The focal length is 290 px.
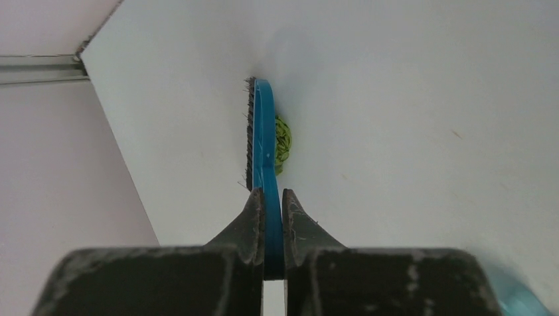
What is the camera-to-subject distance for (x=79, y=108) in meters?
0.425

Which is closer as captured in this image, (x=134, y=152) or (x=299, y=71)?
(x=299, y=71)

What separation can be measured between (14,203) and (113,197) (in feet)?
0.371

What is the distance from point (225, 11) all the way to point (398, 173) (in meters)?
0.173

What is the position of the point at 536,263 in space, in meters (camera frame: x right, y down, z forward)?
(0.140, 0.058, 0.153)

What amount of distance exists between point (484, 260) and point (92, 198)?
0.471 meters

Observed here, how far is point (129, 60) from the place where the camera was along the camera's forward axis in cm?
31.0

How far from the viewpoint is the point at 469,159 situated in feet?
0.512

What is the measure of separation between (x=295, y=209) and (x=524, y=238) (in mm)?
137

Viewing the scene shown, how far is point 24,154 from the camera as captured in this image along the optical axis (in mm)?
369

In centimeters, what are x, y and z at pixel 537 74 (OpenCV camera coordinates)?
(11.9, -3.9, 13.0)

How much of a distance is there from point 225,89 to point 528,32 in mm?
196

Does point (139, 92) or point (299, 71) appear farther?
point (139, 92)

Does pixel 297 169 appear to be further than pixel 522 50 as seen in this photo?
Yes

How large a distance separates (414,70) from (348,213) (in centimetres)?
10.7

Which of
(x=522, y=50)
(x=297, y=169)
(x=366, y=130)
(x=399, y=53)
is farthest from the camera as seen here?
(x=297, y=169)

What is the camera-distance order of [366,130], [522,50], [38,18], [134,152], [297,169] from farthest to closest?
[134,152], [38,18], [297,169], [366,130], [522,50]

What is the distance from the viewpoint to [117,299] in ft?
0.103

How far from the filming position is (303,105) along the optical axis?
205mm

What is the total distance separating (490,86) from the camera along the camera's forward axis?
0.462 feet

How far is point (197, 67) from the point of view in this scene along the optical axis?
0.829 ft

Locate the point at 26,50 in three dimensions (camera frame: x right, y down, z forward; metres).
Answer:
(-0.310, -0.133, 0.351)

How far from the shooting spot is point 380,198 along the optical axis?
0.193 m
